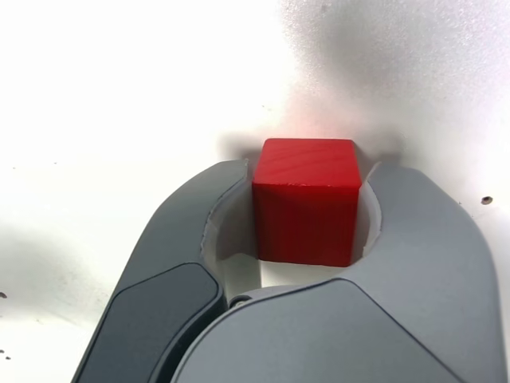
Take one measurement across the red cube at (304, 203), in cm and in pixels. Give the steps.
Real size: about 5.4 cm
Edges: (300, 263), (310, 139)
Size in pixels = sqrt((310 - 300)^2 + (263 - 139)^2) = 124 px
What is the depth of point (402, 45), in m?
0.12
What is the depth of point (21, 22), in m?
0.14
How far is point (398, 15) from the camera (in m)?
0.11
